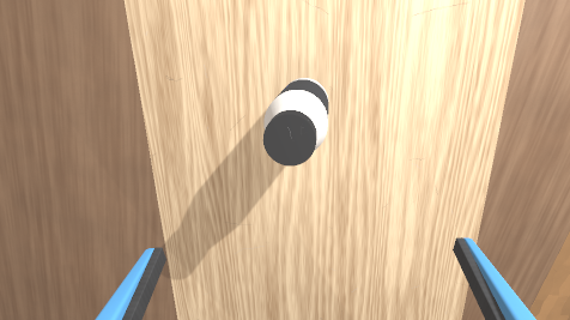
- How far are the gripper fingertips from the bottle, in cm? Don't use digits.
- Eleven centimetres
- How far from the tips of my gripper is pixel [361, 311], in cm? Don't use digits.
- Thirty-three centimetres
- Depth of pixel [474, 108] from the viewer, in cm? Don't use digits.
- Thirty-three centimetres
